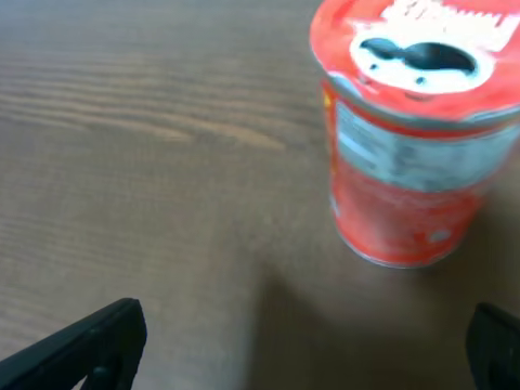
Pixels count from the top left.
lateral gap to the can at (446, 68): right by 1.5 inches
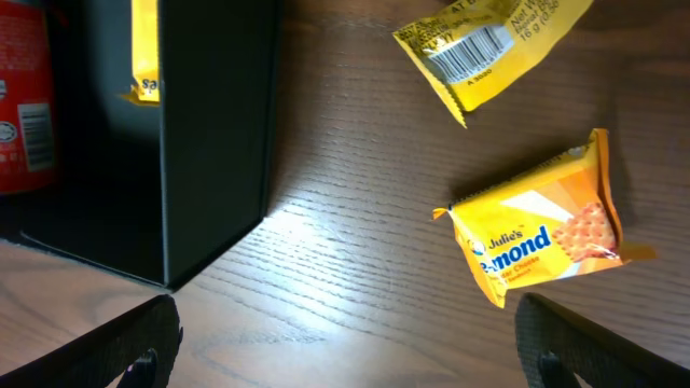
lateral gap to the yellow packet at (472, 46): right by 1.8 inches
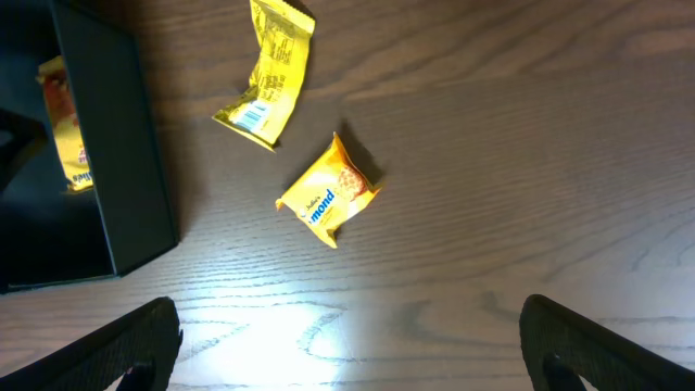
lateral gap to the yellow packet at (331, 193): left by 0.4 inches
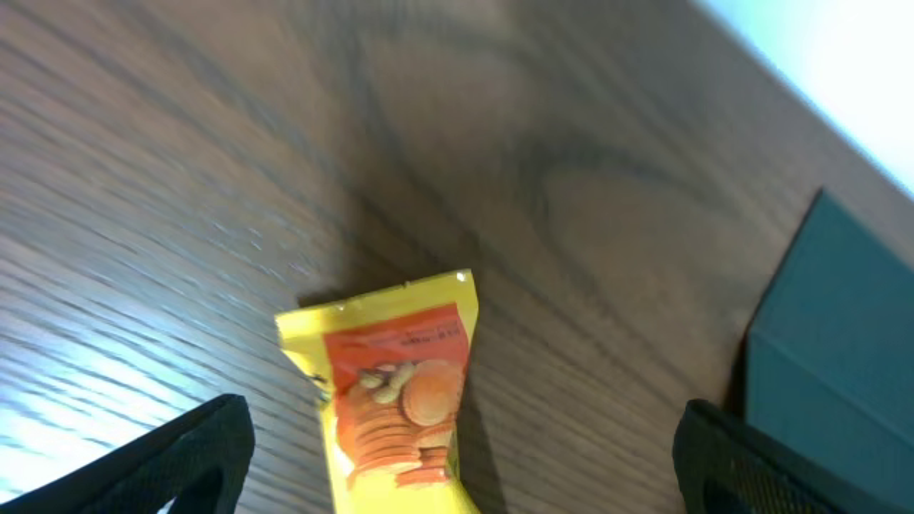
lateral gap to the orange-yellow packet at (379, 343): left by 1.0 inches
